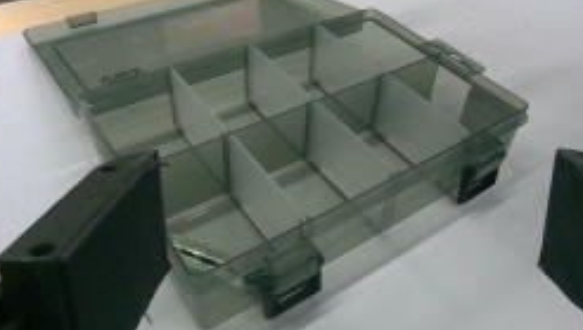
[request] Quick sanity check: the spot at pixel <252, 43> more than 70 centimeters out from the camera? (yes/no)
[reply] no
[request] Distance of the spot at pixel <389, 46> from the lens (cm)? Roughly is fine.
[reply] roughly 32 centimeters
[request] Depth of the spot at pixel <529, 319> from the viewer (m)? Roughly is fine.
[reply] roughly 0.22 meters
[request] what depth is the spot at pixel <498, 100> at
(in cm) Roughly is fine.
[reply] roughly 27 centimeters
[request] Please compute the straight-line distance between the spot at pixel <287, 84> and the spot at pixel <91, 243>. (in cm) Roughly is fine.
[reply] roughly 21 centimeters
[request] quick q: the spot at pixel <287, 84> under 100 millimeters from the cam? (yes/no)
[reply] no
